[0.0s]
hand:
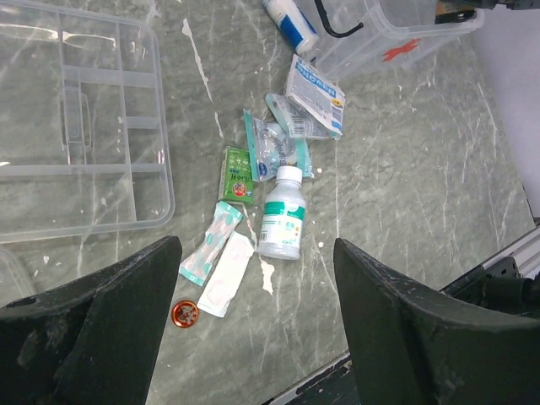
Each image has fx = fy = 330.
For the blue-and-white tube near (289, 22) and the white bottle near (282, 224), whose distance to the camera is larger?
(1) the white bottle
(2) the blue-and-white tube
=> (2) the blue-and-white tube
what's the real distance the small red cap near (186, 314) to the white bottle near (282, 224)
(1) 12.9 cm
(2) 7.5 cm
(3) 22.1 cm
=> (1) 12.9 cm
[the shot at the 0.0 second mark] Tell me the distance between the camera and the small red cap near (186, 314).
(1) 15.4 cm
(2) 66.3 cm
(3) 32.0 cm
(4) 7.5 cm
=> (3) 32.0 cm
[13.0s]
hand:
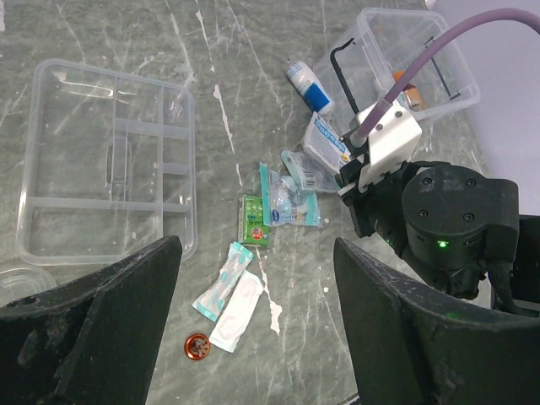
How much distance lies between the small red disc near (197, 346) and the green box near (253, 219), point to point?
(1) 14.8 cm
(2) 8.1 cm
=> (1) 14.8 cm
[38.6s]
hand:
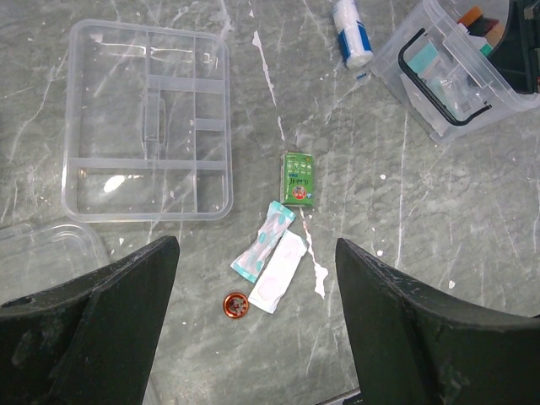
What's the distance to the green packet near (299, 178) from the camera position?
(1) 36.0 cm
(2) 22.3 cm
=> (1) 36.0 cm
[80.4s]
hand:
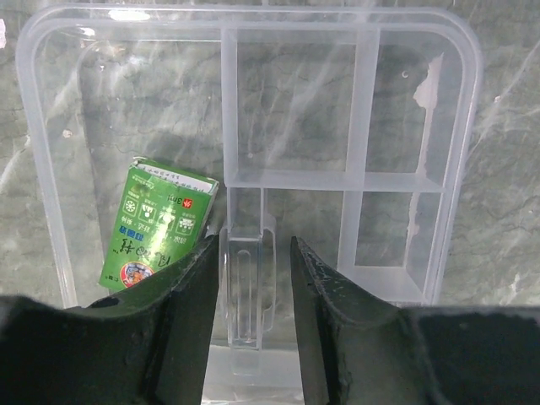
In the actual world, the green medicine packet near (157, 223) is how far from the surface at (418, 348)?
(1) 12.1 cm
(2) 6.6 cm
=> (1) 12.1 cm
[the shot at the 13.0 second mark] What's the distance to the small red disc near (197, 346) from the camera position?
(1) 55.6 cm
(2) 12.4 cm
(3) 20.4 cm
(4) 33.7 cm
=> (4) 33.7 cm
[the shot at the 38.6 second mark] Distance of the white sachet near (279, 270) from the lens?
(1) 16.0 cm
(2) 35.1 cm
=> (2) 35.1 cm
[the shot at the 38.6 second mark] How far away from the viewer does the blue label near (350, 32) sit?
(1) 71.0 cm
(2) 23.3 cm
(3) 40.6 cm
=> (3) 40.6 cm
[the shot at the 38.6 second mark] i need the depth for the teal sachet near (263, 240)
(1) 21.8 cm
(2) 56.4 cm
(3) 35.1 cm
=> (3) 35.1 cm
